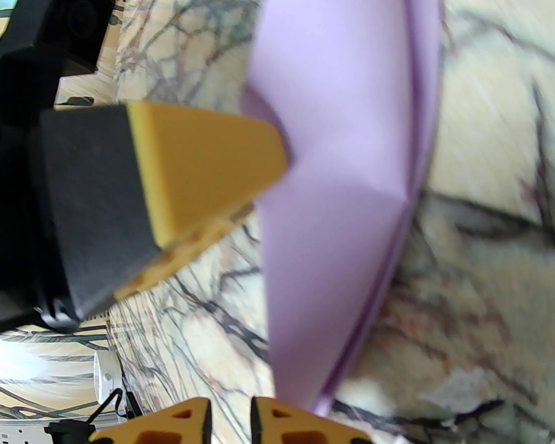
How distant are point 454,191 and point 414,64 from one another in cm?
3.6

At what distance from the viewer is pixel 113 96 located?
0.46m

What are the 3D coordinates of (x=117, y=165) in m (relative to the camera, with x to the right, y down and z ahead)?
(-0.036, -0.013, 0.071)

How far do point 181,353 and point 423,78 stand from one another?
0.24m

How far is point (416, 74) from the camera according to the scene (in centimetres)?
8.0

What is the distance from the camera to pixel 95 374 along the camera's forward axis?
0.49 metres

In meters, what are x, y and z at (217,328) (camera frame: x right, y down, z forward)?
(-0.033, 0.060, 0.184)

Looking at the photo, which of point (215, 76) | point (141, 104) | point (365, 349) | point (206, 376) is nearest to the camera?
point (141, 104)

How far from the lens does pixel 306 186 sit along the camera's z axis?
0.09 m

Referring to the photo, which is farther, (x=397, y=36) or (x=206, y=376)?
(x=206, y=376)

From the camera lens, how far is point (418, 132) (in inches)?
3.23

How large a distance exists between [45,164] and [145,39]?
0.30 metres

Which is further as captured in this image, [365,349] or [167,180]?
[365,349]

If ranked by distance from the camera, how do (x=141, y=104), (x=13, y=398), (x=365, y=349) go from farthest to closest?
(x=13, y=398), (x=365, y=349), (x=141, y=104)

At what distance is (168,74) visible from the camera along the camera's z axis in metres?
0.24

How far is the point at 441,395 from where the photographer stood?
7.6 cm

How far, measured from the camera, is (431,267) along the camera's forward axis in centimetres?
8.3

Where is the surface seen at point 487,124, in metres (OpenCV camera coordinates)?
(0.052, -0.023, 0.067)

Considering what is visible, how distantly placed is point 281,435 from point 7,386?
2.544 feet

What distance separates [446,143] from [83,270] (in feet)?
0.32

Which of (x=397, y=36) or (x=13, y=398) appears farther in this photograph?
(x=13, y=398)

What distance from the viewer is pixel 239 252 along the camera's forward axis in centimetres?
16.2

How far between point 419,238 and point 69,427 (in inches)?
18.05
